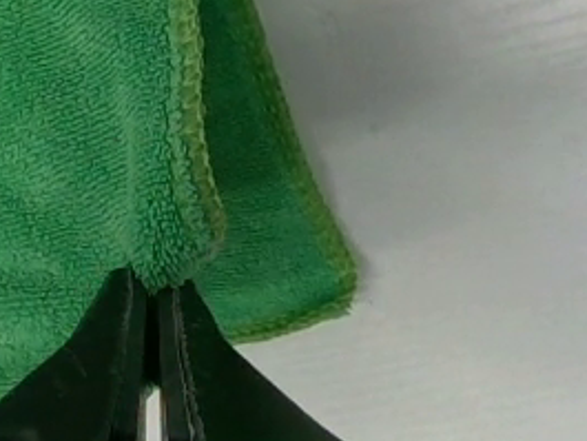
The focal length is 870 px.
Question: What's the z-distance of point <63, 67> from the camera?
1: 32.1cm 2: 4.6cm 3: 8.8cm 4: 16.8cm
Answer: 4

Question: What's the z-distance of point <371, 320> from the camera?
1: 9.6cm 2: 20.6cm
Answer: 2

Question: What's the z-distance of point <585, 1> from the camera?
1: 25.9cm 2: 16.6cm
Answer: 2

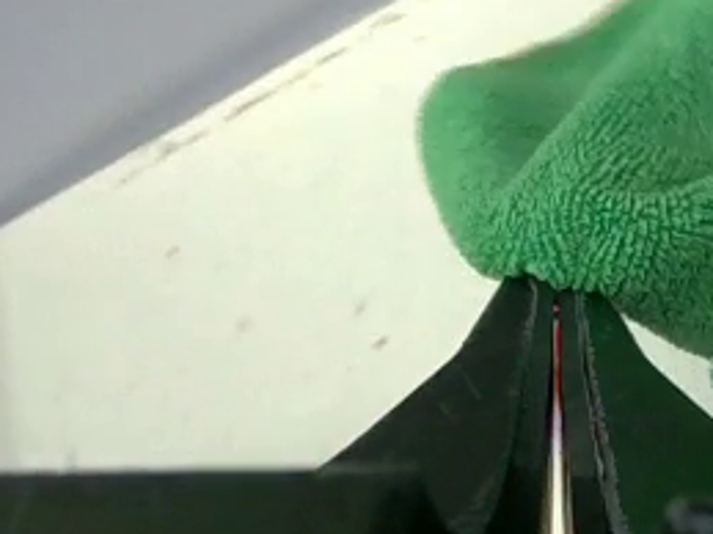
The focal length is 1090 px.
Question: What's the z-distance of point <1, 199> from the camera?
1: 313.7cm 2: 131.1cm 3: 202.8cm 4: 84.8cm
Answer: 4

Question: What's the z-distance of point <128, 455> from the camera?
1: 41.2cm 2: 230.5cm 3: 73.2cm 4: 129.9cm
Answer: 3

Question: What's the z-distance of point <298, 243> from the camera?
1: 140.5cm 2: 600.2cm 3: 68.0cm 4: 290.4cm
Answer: 3

